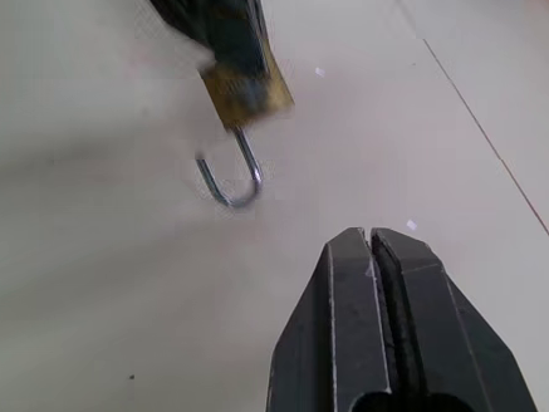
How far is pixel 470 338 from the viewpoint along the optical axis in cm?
6.4

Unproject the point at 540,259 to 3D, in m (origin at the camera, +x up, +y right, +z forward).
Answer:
(-0.027, 0.135, 0.246)

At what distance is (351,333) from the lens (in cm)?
6.4

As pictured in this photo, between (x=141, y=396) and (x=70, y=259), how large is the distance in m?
0.05

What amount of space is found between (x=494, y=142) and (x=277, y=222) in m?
0.16

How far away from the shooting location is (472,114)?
27.8 cm

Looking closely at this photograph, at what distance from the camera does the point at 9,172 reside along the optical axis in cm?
15.9

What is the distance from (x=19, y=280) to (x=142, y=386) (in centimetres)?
4.7

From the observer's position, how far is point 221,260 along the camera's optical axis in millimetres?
170

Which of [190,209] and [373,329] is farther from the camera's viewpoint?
[190,209]

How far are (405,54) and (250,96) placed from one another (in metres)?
0.15

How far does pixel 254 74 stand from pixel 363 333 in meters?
0.11

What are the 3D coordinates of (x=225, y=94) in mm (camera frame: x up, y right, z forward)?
(35, -15, 156)

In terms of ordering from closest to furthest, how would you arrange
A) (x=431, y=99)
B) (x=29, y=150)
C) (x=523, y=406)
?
(x=523, y=406), (x=29, y=150), (x=431, y=99)

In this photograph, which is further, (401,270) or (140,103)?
(140,103)

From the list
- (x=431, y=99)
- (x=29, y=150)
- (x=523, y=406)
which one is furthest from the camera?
(x=431, y=99)

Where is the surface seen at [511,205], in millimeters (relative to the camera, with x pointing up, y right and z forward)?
(0, 125, 256)

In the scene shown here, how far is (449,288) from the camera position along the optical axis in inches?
2.78

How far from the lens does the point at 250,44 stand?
0.15m

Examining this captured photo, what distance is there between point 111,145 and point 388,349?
14.2 cm

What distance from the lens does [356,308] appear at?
0.07 m

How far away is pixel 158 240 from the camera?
0.17 m

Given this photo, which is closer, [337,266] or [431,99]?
[337,266]
